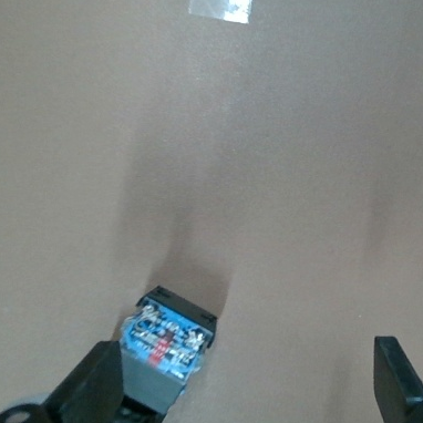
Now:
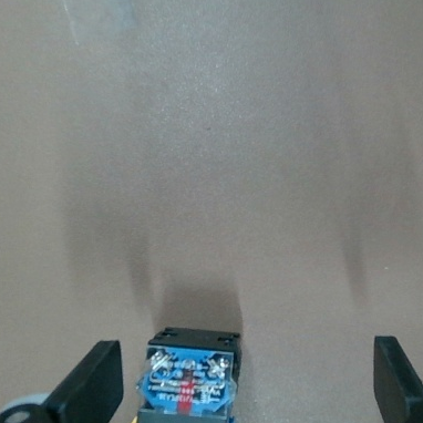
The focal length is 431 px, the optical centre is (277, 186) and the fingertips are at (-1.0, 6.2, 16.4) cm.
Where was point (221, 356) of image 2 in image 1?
[202, 331]
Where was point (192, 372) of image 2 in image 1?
[172, 335]
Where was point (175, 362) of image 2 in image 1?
[162, 321]
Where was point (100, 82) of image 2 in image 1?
[194, 54]
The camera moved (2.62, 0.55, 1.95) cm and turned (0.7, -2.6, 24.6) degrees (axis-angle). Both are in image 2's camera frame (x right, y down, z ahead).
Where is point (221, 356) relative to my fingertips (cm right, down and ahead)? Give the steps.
In image 1: (202, 331)
Lens distortion: small
Corrected for the turn = (202, 331) rotated by (-0.7, 2.6, -24.6) degrees = (289, 350)
Shift in x = 289 - 221 = 68 px
Pixels from centre = 289 - 277 = 12 px
Depth = (focal length * move right - pixels from centre * move ahead) / shift = (431 * 2.62 - 12 * 1.95) / 68 = (1129.22 - 23.4) / 68 = 1105.82 / 68 = 16.3 cm
Right of the camera = (x - centre x) * depth / focal length = (221 - 277) * 16.3 / 431 = -2.1 cm
Down from the camera = (y - centre y) * depth / focal length = (356 - 186) * 16.3 / 431 = 6.4 cm
From the fingertips = (right, down, depth) - fingertips = (-2.1, 6.4, 16.3) - (-1.0, 6.2, 16.4) = (-1.1, 0.2, -0.1) cm
Between the fingers? yes
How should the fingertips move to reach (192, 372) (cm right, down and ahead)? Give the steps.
In image 1: (172, 335)
Lens distortion: small
Corrected for the turn = (172, 335) rotated by (-0.7, 2.6, -24.6) degrees = (264, 366)
Shift in x = 264 - 192 = 72 px
Pixels from centre = 264 - 277 = -13 px
Depth = (focal length * move right - pixels from centre * move ahead) / shift = (431 * 2.62 - (-13) * 1.95) / 72 = (1129.22 - (-25.35)) / 72 = 1154.57 / 72 = 16.0 cm
Right of the camera = (x - centre x) * depth / focal length = (192 - 277) * 16.0 / 431 = -3.2 cm
Down from the camera = (y - centre y) * depth / focal length = (372 - 186) * 16.0 / 431 = 6.9 cm
From the fingertips = (right, down, depth) - fingertips = (-3.2, 6.9, 16.0) - (-1.0, 6.2, 16.4) = (-2.2, 0.7, -0.4) cm
Between the fingers? maybe
